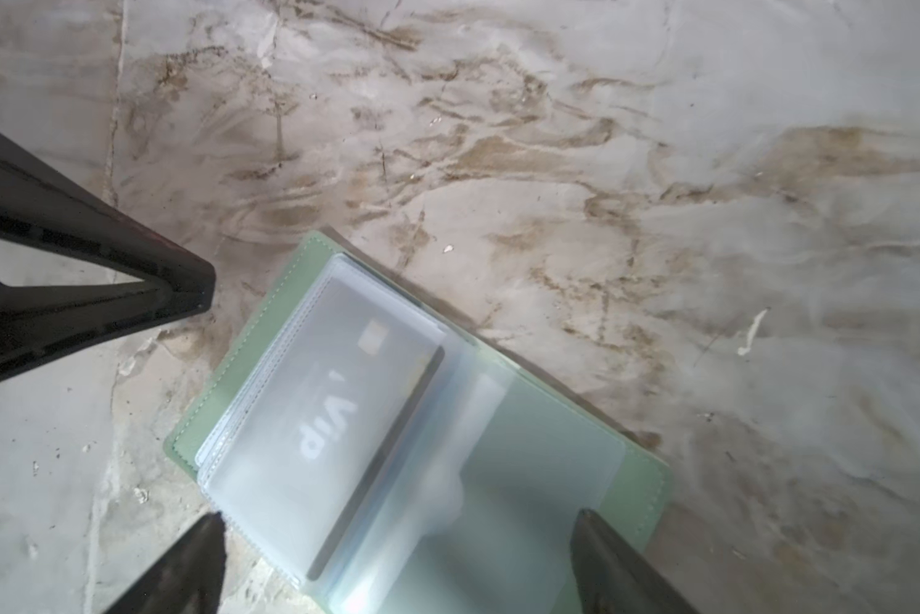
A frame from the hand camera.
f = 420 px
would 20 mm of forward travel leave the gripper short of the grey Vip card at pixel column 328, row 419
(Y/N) Y
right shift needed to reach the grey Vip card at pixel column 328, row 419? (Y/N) N
